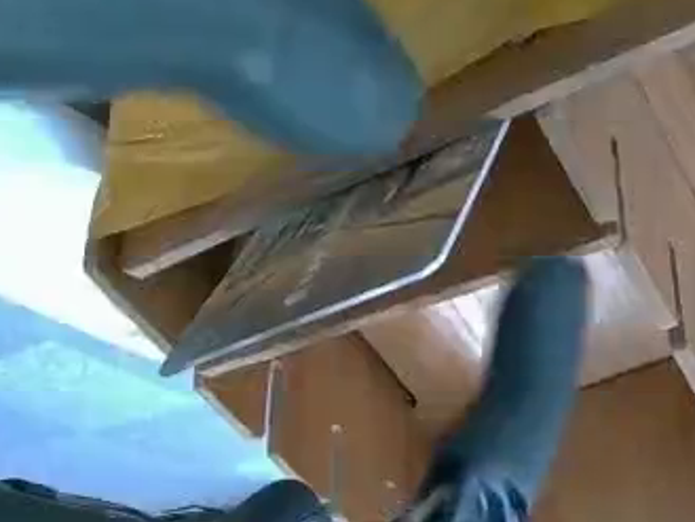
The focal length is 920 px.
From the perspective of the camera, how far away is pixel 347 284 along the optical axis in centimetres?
13.4

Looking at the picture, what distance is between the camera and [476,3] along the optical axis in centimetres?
15.5

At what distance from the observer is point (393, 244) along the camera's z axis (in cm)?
13.5

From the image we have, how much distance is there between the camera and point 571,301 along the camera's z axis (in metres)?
0.155

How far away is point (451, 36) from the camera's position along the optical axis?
157 mm

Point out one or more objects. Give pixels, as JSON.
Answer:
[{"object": "card", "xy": [353, 246]}]

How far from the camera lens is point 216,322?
158 millimetres

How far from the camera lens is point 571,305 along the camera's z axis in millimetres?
155

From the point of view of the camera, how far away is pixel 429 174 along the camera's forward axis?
14.9cm
